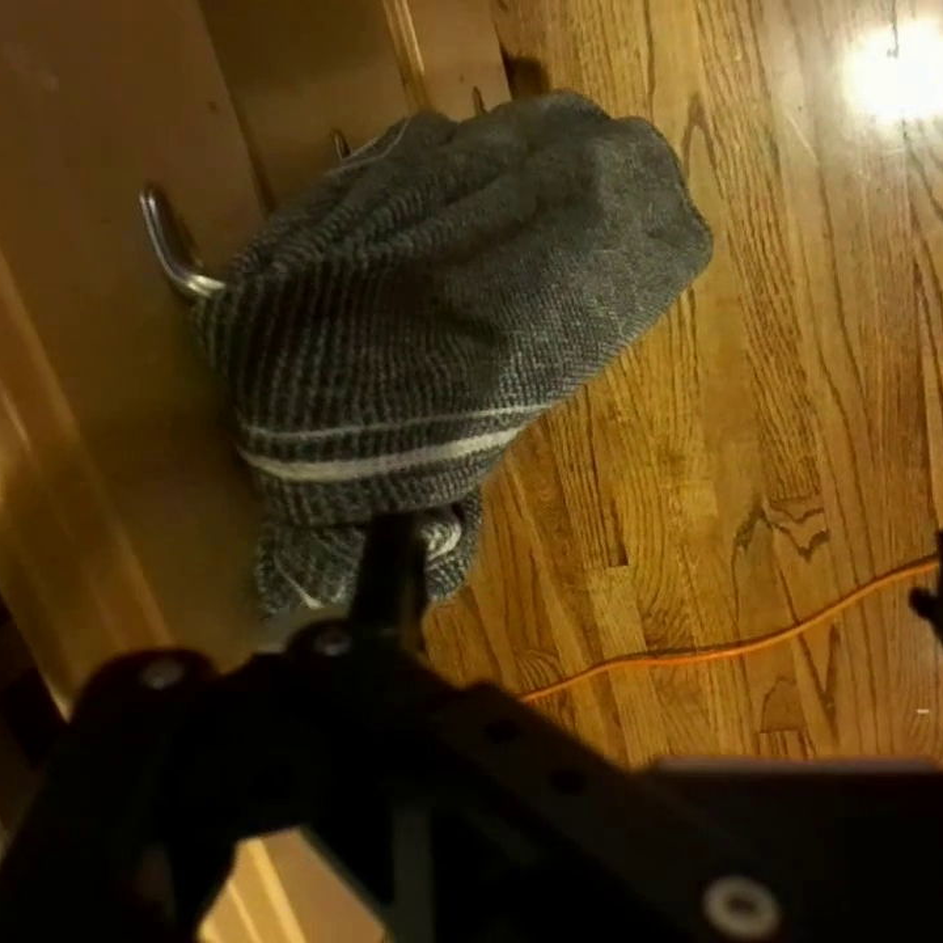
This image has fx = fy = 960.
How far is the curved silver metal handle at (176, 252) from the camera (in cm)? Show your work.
Real span ≈ 2.7 cm
Edges: (140, 197), (206, 298)
Apparent span = √((206 - 140)² + (298 - 197)²) = 121 px
Depth = focal length · real span / apparent span = 960 · 2.7 / 121 = 21.4 cm
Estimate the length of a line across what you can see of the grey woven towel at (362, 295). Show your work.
Real span ≈ 9.5 cm
Edges: (267, 222), (528, 422)
Apparent span = √((528 - 267)² + (422 - 222)²) = 329 px
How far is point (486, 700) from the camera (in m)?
0.10
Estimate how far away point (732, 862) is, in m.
0.07
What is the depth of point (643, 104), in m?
0.94
